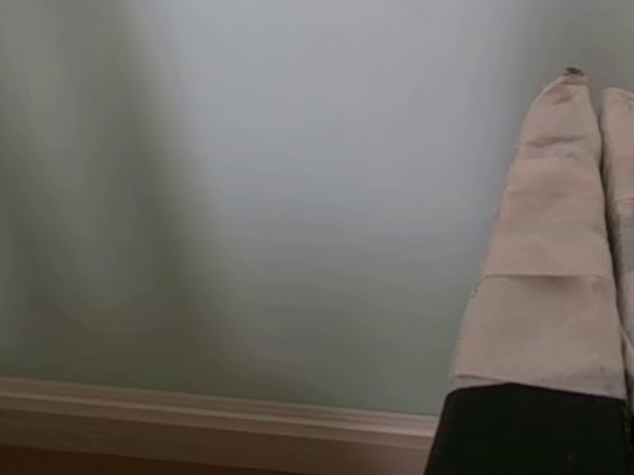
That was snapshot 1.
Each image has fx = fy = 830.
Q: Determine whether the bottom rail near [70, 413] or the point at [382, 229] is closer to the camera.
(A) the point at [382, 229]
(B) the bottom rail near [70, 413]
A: A
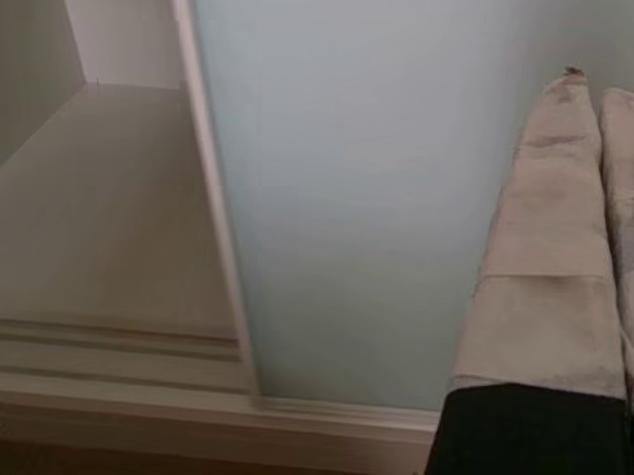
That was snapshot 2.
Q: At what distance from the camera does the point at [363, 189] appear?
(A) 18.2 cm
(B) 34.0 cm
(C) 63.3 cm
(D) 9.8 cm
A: C
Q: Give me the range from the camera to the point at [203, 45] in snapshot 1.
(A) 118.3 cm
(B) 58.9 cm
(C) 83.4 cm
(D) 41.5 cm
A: B
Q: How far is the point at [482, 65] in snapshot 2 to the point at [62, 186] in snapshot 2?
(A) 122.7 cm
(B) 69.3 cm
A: B
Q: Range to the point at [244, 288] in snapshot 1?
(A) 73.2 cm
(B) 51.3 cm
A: A
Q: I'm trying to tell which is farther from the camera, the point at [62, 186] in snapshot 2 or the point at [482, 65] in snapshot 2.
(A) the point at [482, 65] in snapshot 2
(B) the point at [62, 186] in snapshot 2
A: B
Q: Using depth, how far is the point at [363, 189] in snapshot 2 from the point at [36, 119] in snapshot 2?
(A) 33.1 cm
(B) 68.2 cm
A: B
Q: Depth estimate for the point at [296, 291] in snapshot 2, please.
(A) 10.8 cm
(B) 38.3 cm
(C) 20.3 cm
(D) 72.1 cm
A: D
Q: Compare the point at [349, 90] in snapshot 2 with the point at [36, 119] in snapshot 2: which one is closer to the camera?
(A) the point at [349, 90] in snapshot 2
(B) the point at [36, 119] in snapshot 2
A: A
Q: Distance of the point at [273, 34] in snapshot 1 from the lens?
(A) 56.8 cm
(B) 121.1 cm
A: A
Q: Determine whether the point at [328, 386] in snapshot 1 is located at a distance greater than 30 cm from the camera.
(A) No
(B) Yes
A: B
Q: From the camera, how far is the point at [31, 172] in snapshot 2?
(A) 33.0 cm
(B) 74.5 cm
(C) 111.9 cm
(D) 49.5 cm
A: C
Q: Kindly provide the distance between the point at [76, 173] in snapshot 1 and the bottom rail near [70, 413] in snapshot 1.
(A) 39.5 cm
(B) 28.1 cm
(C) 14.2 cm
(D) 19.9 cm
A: B
